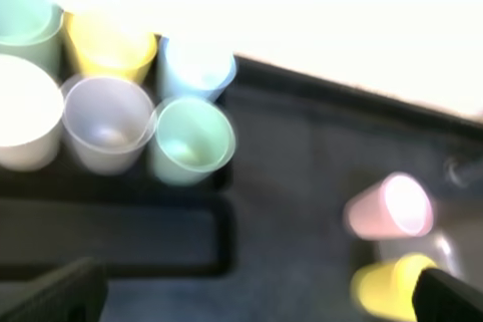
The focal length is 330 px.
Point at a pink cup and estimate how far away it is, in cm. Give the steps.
Pixel: (388, 212)
Edge pixels: (385, 178), (390, 237)
Size in the image = √((390 - 385)² + (237 - 178)²) = 59 px
True size ≈ 7.3 cm
Depth = focal length · true size / size in the image = 330 · 7.3 / 59 = 40.8 cm
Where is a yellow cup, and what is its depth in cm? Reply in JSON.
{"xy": [112, 48], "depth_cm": 30.6}
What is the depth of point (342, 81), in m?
0.485
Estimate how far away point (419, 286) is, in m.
0.095
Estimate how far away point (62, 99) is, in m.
0.266
